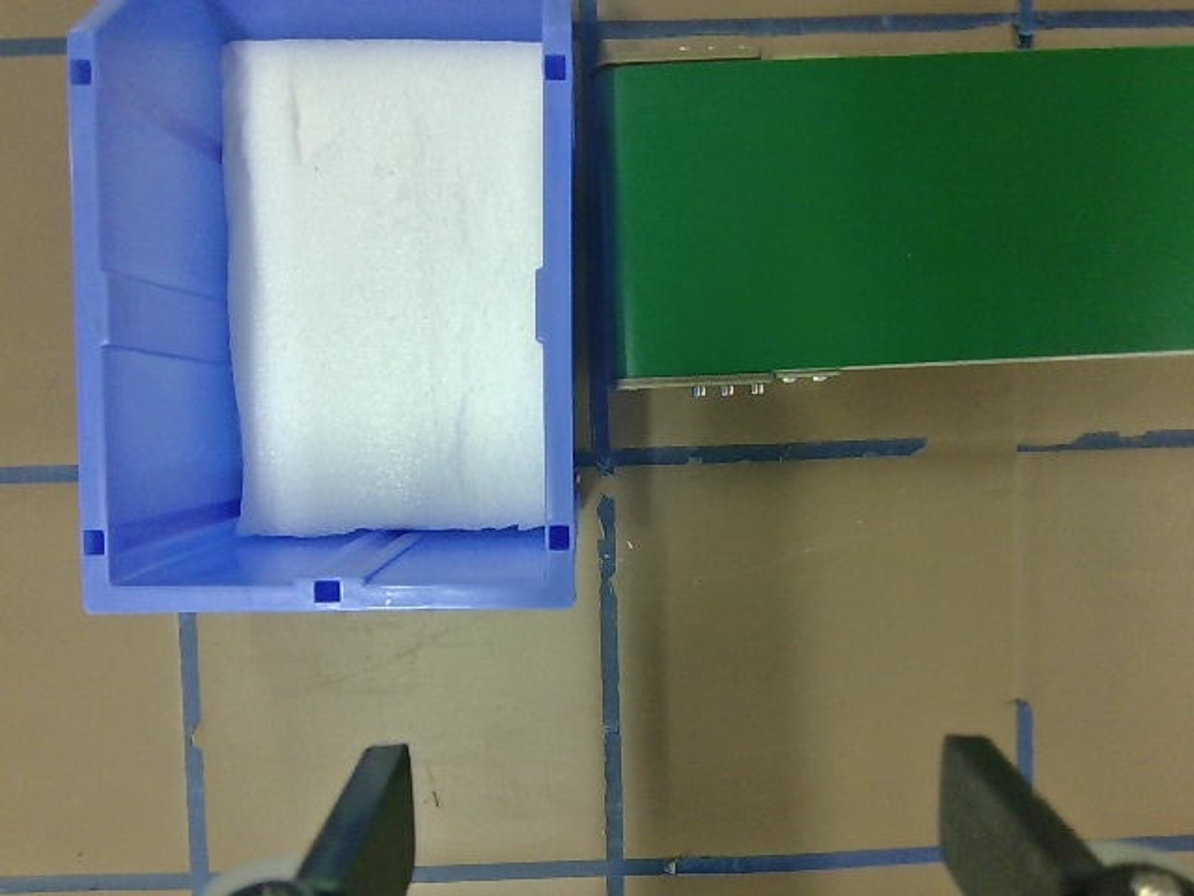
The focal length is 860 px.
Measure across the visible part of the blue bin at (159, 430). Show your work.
Real size ~ 20.0 cm
Edge pixels: (76, 306), (569, 304)
Size in the image = sqrt((569 - 76)**2 + (306 - 304)**2) = 493 px
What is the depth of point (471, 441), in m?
0.455
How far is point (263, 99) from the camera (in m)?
0.449
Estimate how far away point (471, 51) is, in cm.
45.0
